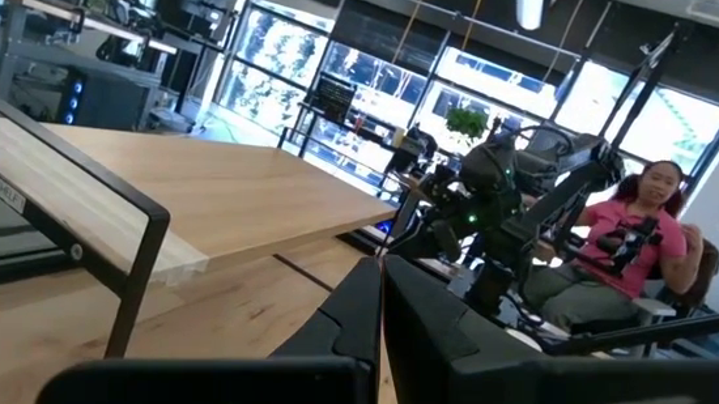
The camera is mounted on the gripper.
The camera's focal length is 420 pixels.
the spot at (221, 122)-the spot at (1, 292) closer to camera:
The spot at (1, 292).
point-to-point distance the spot at (145, 238)–the spot at (718, 225):
4.81 metres.
depth to the spot at (22, 81):
2.81 metres.
depth gap the spot at (718, 225) vs the spot at (85, 258):
3.59 metres.
estimated depth of the spot at (175, 41):
3.70 metres.
measured distance the spot at (221, 122) to the spot at (175, 41):
1.07 metres.
camera-to-spot at (145, 238) distance:
0.17 metres.
